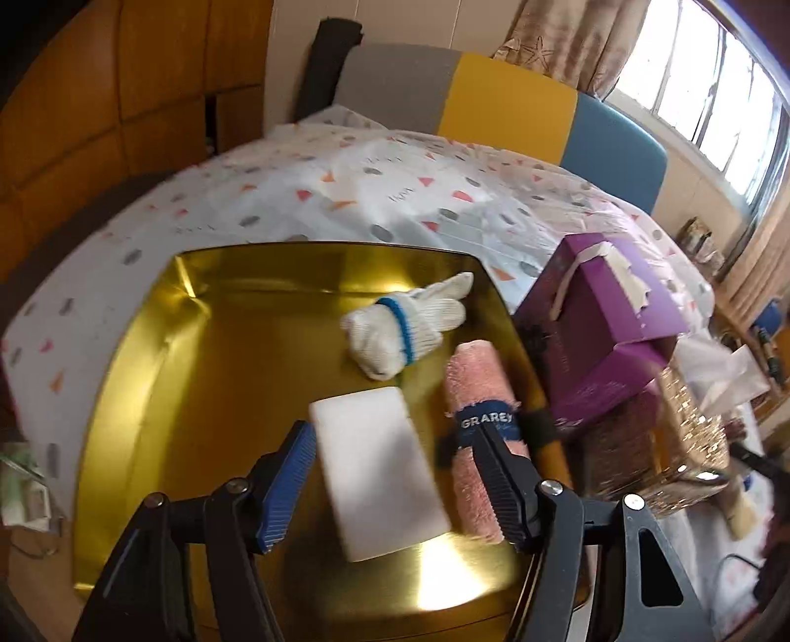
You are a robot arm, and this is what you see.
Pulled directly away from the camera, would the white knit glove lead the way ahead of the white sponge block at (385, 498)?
yes
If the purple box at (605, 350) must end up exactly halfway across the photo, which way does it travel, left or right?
left
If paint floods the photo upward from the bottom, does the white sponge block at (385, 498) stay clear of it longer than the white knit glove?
no
